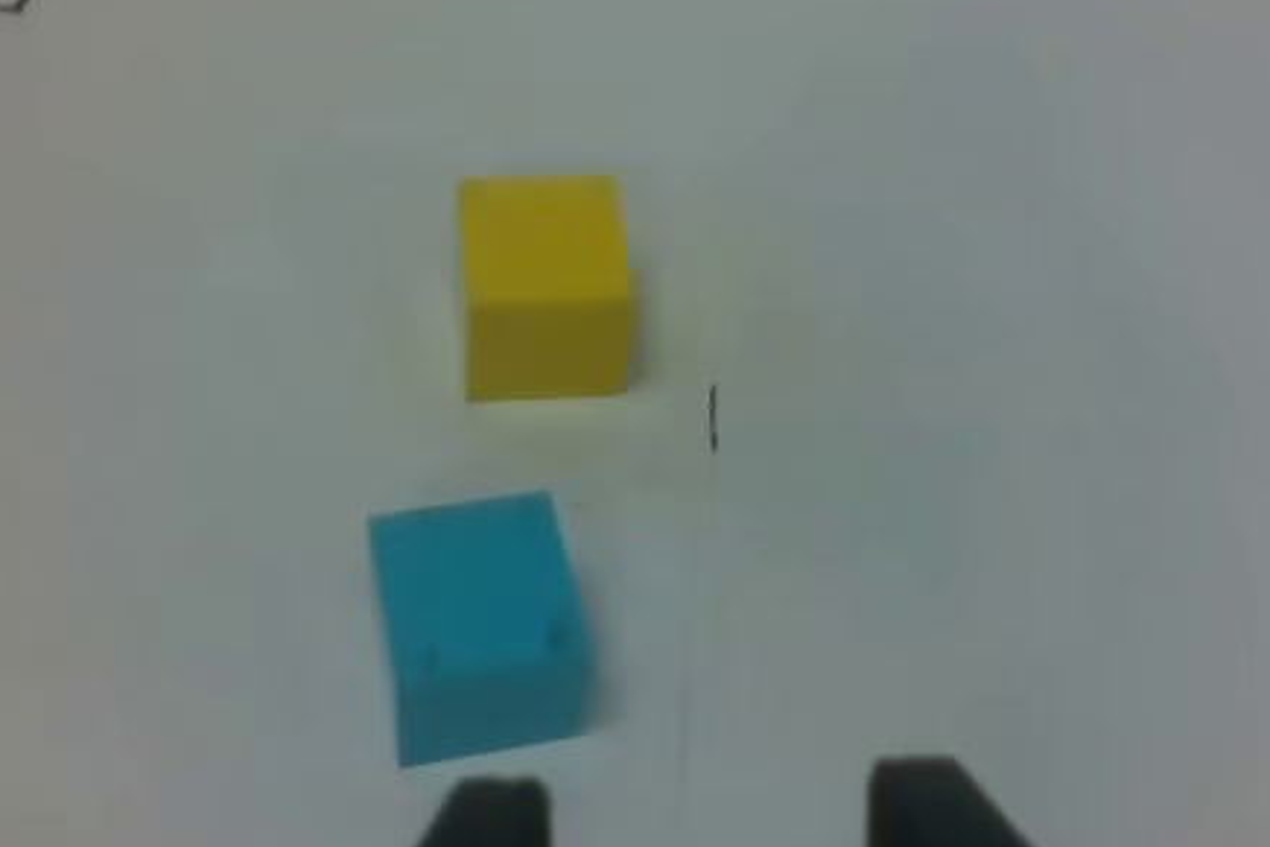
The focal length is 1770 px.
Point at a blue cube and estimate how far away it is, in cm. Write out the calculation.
Location: (477, 620)
Edge pixels: (467, 504), (503, 750)
Size in the image = √((503 - 467)² + (750 - 504)²) = 249 px
Physical size ≈ 5.3 cm
Depth = focal length · physical size / size in the image = 1770 · 5.3 / 249 = 37.7 cm
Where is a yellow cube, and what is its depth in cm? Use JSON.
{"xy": [547, 287], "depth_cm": 42.0}
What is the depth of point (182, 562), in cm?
40.7
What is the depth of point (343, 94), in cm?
51.0
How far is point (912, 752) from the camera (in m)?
0.395
